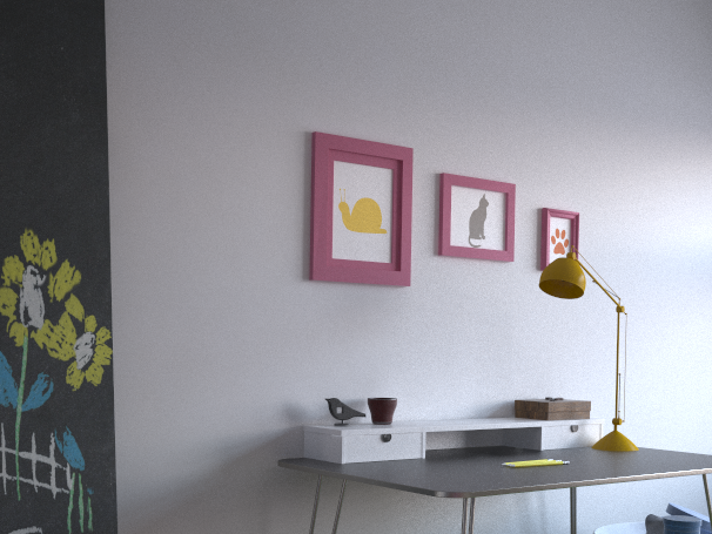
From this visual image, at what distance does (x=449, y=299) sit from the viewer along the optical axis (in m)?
3.44

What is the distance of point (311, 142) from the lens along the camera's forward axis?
3.15 meters

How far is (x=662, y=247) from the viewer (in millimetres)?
4108

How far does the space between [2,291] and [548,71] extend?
2119mm

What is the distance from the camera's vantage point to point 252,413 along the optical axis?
298 centimetres

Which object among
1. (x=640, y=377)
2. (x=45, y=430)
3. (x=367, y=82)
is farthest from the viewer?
(x=640, y=377)

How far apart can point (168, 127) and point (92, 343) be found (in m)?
0.65

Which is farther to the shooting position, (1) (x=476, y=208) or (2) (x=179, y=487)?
(1) (x=476, y=208)

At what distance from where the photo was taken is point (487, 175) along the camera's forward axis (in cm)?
357

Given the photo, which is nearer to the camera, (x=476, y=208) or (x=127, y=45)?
(x=127, y=45)

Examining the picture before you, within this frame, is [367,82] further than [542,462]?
Yes

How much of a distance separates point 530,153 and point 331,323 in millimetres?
1041

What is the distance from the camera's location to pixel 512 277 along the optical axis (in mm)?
3619

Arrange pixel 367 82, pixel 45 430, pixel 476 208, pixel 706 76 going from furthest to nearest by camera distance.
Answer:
pixel 706 76
pixel 476 208
pixel 367 82
pixel 45 430

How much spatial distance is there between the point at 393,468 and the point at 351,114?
1111 mm

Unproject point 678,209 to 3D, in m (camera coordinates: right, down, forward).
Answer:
(1.30, -0.23, 4.18)

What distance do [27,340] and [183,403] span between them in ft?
1.68

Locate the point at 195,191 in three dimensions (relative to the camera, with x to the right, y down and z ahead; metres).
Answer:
(-0.44, -0.20, 2.92)

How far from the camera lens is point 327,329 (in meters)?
3.15

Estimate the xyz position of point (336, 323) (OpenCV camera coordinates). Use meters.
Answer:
(-0.06, 0.17, 3.17)

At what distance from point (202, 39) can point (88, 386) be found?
40.3 inches

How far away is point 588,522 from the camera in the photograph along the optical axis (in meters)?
3.79

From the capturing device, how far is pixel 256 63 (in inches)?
120
